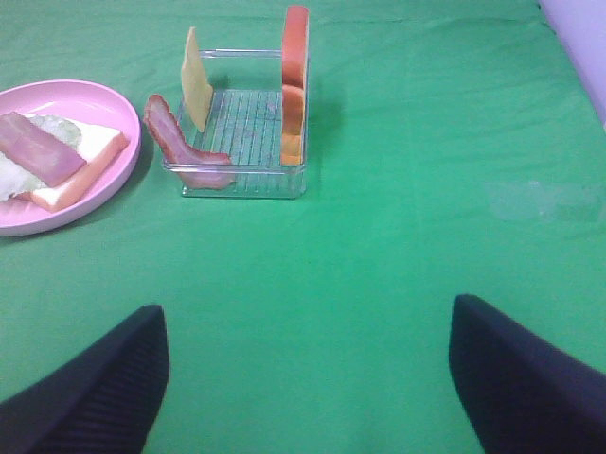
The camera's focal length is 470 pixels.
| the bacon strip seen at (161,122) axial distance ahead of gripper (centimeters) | 33.5 |
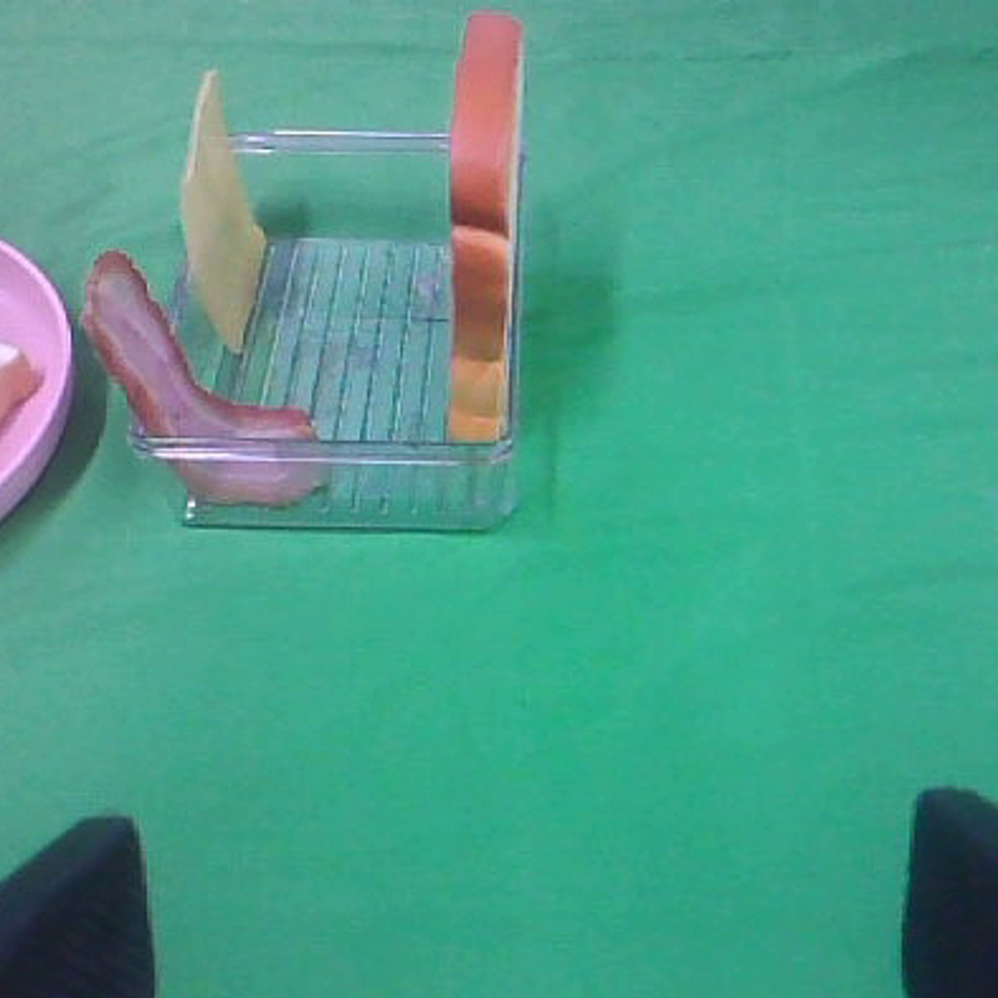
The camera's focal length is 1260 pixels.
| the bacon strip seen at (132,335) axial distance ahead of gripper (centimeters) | 33.6 |
